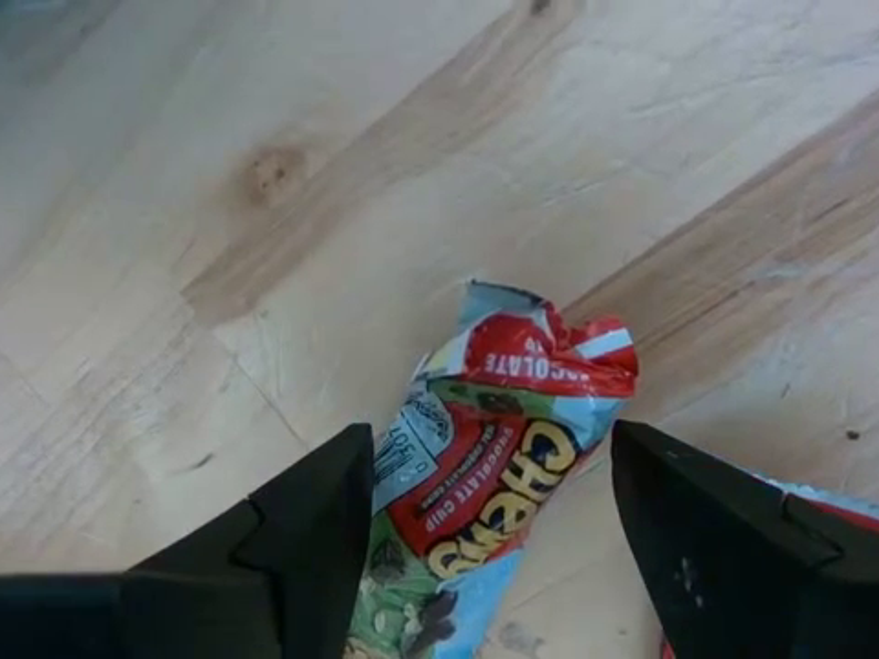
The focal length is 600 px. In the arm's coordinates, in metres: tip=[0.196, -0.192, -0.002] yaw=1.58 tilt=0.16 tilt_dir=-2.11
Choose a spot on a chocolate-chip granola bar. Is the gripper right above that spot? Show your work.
Chocolate-chip granola bar: at (475, 465)
Where the gripper would land: (488, 439)
Error right in the picture: about -0.001 m
Error up in the picture: about 0.001 m
Picture right, in the arm's axes = (cos(yaw), sin(yaw)) = (cos(1.58), sin(1.58)) = (-0.009, 1.000)
Picture up, in the arm's axes = (-sin(yaw), cos(yaw)) = (-1.000, -0.009)
Move = error right * picture right + error up * picture up = -0.001 * (-0.009, 1.000) + 0.001 * (-1.000, -0.009) = (-0.001, -0.001) m
Goal = tip + move = (0.196, -0.192) + (-0.001, -0.001) = (0.195, -0.193) m
Distance to move = sqrt((-0.001)^2 + (-0.001)^2) = 0.001 m
Lined up (within 0.02 m)? 0.001 < 0.02, so yes
